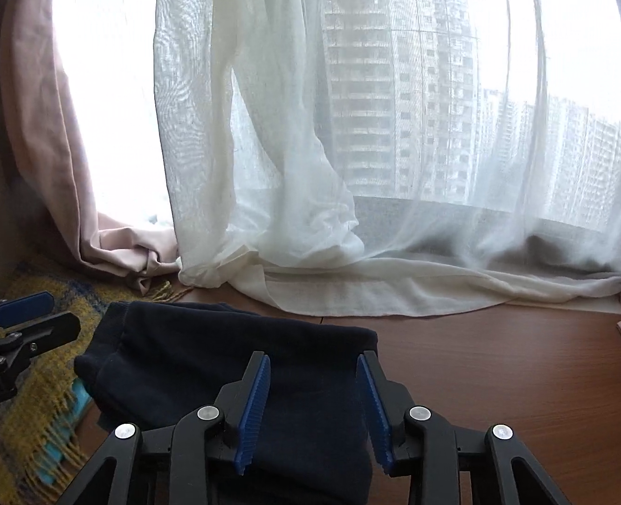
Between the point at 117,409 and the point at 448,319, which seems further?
the point at 448,319

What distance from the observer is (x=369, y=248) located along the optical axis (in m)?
0.484

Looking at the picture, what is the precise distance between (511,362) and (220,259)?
48.7 cm

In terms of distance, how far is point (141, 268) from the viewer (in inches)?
19.25

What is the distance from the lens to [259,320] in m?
0.221

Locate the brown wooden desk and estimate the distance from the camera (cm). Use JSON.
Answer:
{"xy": [518, 380], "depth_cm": 27.2}

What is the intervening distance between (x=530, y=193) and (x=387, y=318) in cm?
32.2

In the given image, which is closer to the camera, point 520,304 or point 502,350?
point 502,350

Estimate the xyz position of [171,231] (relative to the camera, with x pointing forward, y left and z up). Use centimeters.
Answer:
(58.5, 30.9, 5.1)

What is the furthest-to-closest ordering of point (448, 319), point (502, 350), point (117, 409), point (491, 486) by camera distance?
point (448, 319)
point (502, 350)
point (117, 409)
point (491, 486)

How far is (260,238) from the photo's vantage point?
0.487m

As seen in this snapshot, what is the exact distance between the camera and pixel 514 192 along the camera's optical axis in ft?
1.226

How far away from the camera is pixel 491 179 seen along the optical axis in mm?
374

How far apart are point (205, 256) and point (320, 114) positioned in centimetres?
28.8

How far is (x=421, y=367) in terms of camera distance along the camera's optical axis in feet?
1.044

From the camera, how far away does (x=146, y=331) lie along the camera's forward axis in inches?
7.91

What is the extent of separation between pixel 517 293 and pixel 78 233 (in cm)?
77.4

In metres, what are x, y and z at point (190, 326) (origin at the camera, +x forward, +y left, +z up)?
(0.209, 0.096, -0.057)
